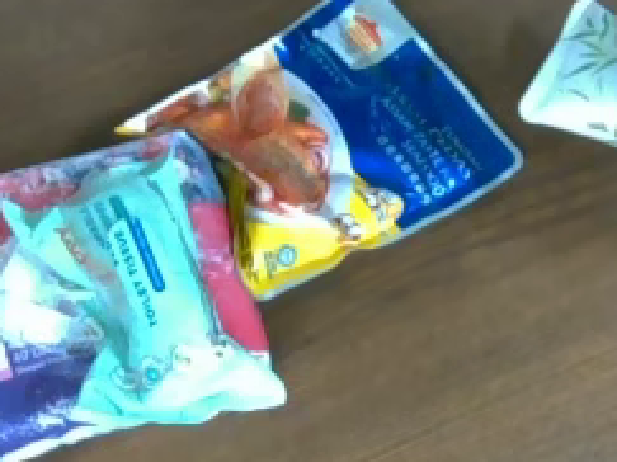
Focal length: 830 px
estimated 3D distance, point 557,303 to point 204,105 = 20.5 cm
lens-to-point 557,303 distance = 41.0 cm
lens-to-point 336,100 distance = 43.3 cm
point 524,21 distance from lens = 47.1 cm
